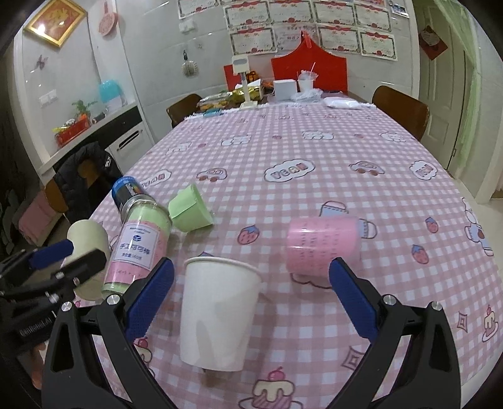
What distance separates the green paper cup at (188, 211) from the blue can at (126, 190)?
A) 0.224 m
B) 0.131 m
B)
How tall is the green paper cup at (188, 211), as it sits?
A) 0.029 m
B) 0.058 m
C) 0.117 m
B)
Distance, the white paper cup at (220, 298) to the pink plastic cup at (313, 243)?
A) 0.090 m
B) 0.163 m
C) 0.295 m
A)
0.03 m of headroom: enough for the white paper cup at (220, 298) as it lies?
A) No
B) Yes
A)
